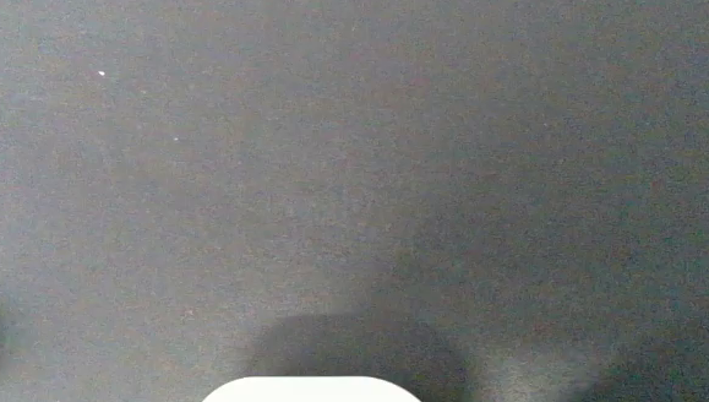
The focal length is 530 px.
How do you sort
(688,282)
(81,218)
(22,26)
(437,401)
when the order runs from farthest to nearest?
(22,26)
(81,218)
(437,401)
(688,282)

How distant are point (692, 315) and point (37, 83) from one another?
212 millimetres

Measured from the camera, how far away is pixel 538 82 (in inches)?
4.27

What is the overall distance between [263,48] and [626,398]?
4.57 inches

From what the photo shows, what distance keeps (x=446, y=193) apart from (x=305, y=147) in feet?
0.13

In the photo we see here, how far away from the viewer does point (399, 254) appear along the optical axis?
0.12 metres

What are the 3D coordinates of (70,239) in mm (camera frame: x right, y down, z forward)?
(-98, 13, 179)

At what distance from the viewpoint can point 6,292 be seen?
0.20m

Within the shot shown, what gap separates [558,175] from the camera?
0.11 m

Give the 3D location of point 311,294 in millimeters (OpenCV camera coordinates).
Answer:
(-11, 23, 132)

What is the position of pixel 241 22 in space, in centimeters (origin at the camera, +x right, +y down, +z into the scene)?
(-3.1, -4.9, 14.6)

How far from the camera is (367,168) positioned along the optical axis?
126mm

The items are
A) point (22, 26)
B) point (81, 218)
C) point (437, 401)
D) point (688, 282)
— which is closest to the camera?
point (688, 282)

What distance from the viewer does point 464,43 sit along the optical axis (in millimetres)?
116

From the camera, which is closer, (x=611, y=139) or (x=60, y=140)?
(x=611, y=139)

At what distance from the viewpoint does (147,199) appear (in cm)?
16.2

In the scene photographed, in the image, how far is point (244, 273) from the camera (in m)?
0.14

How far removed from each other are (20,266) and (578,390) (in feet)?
0.63

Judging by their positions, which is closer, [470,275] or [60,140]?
[470,275]

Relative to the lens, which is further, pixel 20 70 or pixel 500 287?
pixel 20 70

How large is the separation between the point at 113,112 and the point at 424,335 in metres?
0.12

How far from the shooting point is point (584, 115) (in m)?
0.10

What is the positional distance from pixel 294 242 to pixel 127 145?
0.233 ft
